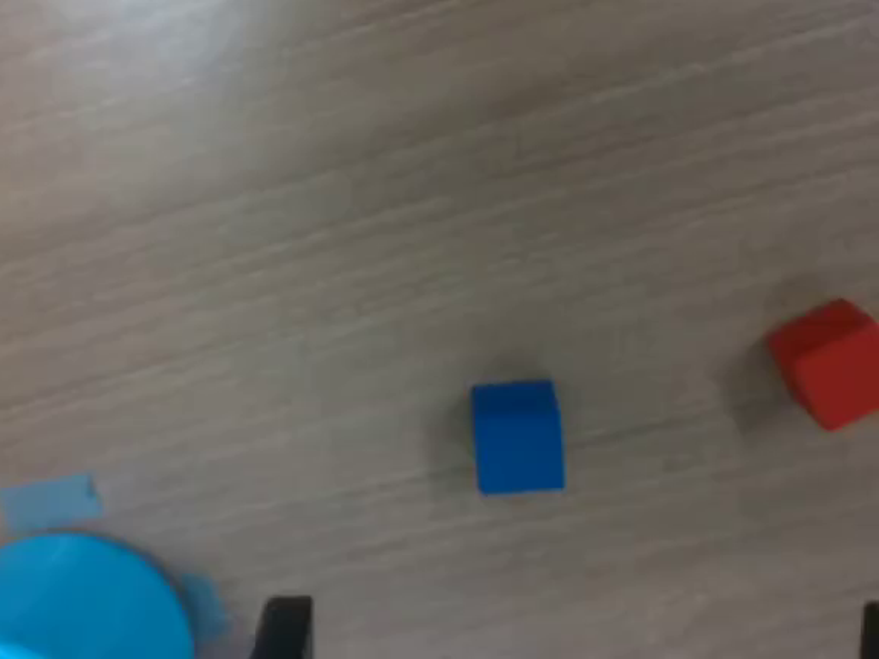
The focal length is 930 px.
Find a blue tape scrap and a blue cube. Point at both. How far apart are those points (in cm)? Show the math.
Blue tape scrap: pixel (49, 500), depth ≈ 31.4 cm
Blue cube: pixel (517, 438), depth ≈ 27.2 cm
Offset in the image plane ≈ 15.3 cm
Depth offset = 31.4 − 27.2 = 4.2 cm
Total distance = √(offset in the image plane² + depth offset²) = √(15.3² + 4.2²) = 15.9 cm
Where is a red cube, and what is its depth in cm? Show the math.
Position in the image: (827, 363)
Edges: (808, 310), (864, 416)
Apparent span = √((864 − 808)² + (416 − 310)²) = 120 px
Real span ≈ 3.5 cm
Distance = focal length × real span / apparent span = 930 × 3.5 / 120 = 27.1 cm
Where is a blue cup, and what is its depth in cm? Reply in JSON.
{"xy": [54, 601], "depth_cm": 27.3}
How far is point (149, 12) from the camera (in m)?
0.272
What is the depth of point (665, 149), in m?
0.275
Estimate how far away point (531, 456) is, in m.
0.272
